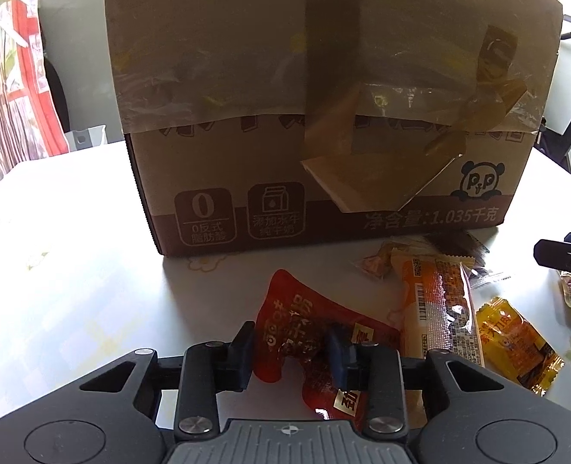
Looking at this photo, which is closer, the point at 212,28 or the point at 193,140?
the point at 212,28

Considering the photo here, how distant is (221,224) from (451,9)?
197 millimetres

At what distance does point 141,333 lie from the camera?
0.561ft

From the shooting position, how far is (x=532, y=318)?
0.572ft

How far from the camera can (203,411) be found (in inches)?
2.53

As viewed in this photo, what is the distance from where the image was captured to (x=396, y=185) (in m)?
0.15

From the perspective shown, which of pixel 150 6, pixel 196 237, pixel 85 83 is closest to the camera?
pixel 150 6

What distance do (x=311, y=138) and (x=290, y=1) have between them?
0.253 ft

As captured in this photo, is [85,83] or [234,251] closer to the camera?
[234,251]

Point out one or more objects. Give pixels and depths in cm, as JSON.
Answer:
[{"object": "cardboard box", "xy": [326, 104], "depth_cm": 16.3}, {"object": "yellow packet", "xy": [511, 342], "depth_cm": 14.9}, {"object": "orange long packet", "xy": [439, 307], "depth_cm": 15.0}, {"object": "red snack packet", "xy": [297, 320], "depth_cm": 14.4}]

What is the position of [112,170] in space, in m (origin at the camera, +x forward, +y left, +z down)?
(0.340, 0.205, -0.076)

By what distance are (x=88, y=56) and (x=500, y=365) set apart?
1.55 m

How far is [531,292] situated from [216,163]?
0.24 metres

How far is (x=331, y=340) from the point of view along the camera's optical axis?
121 mm

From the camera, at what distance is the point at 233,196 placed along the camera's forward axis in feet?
0.64

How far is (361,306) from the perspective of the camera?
0.19 meters

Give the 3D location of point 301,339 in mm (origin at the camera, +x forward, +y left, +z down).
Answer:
(140, -7, 48)

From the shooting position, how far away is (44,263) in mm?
215
